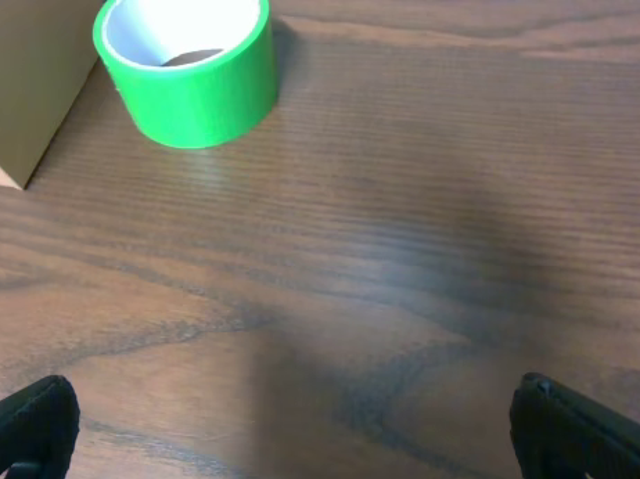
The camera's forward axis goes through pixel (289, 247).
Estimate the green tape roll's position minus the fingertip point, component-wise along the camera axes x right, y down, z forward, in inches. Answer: (-1.7, -4.1, 4.7)
